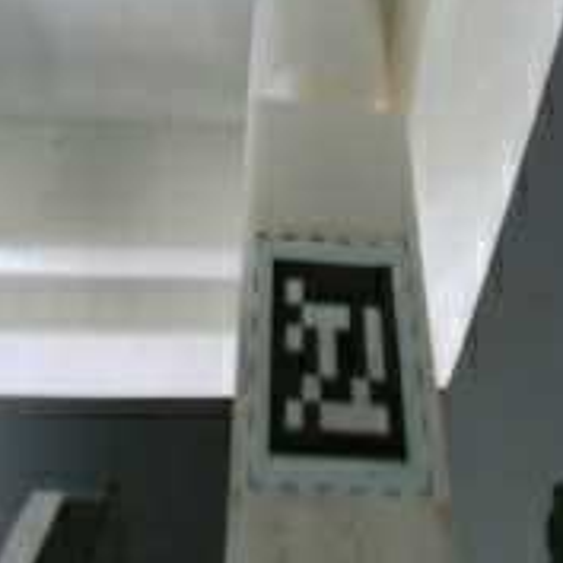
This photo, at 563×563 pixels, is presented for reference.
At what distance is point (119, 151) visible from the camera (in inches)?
5.50

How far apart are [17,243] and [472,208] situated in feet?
0.37

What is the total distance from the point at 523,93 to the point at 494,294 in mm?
90

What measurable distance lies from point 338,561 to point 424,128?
62 millimetres

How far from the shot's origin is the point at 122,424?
23.2cm

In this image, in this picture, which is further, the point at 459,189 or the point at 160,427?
the point at 160,427

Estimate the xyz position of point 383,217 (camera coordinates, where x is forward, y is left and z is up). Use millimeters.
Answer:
(87, -18, 6)

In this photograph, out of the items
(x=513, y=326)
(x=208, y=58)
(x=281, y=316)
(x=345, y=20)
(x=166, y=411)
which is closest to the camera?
(x=281, y=316)

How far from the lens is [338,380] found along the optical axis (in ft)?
0.25

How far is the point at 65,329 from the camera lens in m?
0.14

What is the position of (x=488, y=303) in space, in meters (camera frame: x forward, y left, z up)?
(0.188, -0.078, -0.005)

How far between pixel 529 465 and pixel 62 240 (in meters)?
0.23

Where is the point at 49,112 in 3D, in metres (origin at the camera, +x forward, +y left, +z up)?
(0.142, 0.064, 0.026)

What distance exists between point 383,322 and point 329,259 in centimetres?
1.1

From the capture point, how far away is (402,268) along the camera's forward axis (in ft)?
0.27

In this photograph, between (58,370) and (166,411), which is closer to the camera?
(58,370)

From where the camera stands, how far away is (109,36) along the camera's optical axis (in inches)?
5.15

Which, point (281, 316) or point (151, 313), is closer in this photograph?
point (281, 316)

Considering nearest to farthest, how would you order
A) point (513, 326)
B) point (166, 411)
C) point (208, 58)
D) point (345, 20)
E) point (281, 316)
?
point (281, 316), point (345, 20), point (208, 58), point (513, 326), point (166, 411)

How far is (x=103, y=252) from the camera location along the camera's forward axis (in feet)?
0.42

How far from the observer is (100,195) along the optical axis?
0.13m

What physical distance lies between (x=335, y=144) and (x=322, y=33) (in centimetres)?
1.8

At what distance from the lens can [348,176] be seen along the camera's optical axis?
90 millimetres
